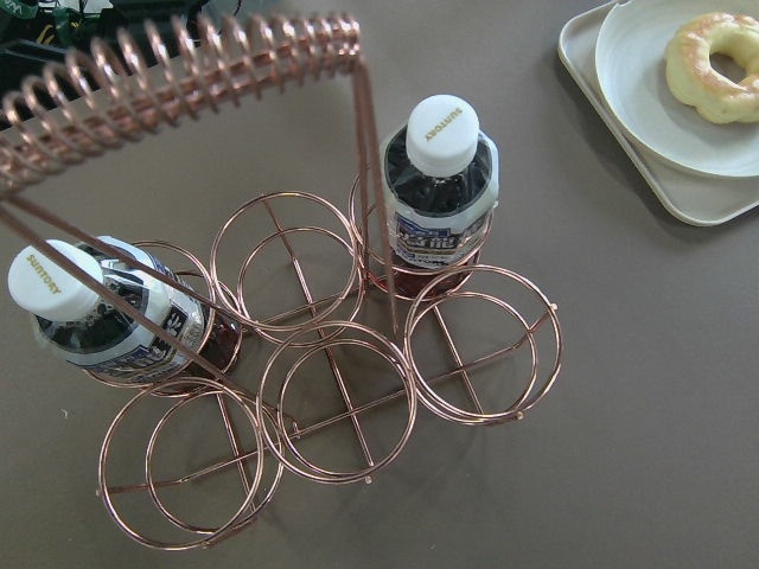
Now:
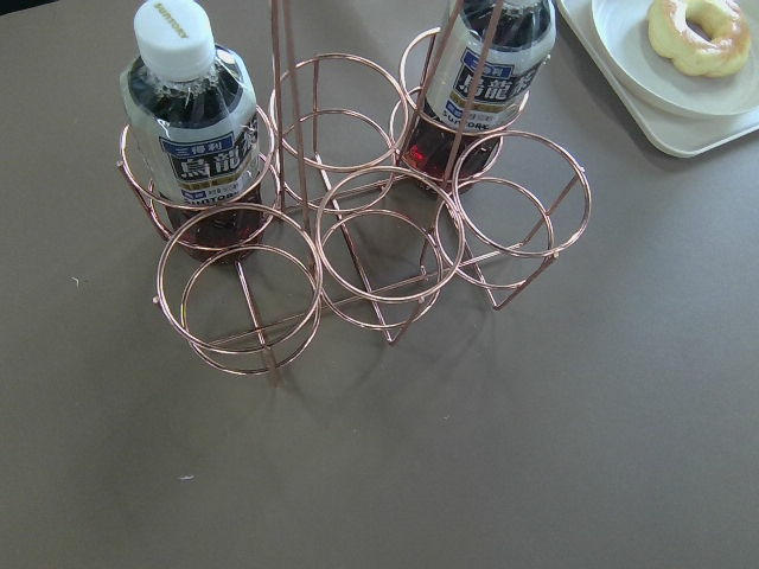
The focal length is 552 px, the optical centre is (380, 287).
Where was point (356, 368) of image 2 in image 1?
[337, 494]
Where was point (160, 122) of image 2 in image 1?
[64, 350]
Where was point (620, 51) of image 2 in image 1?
[632, 101]
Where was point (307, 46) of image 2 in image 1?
[285, 136]
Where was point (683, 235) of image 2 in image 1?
[706, 320]
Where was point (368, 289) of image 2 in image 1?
[348, 408]
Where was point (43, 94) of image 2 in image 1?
[30, 217]
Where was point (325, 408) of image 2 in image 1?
[306, 539]
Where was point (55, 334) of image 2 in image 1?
[48, 469]
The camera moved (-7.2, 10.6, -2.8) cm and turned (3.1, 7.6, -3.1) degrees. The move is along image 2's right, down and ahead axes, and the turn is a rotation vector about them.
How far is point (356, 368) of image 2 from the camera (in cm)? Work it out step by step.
Same point in image 1: (337, 494)
Lens distortion: small
Corrected for the turn = (337, 494) rotated by (-3.1, -7.6, 3.1) degrees = (248, 529)
Disparity in y = 529 − 368 = 161 px
Pixels from centre = 529 − 287 = 242 px
Depth = (focal length × move down − pixels from centre × move ahead) / disparity = (552 × 10.6 − 242 × (-2.8)) / 161 = (5851.2 − (-677.6)) / 161 = 6528.8 / 161 = 40.6 cm
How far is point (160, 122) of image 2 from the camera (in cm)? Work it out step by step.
Same point in image 1: (64, 350)
Lens distortion: small
Corrected for the turn = (64, 350) rotated by (-3.1, -7.6, 3.1) degrees = (-49, 367)
Disparity in y = 367 − 122 = 245 px
Pixels from centre = 367 − 287 = 80 px
Depth = (focal length × move down − pixels from centre × move ahead) / disparity = (552 × 10.6 − 80 × (-2.8)) / 245 = (5851.2 − (-224)) / 245 = 6075.2 / 245 = 24.8 cm
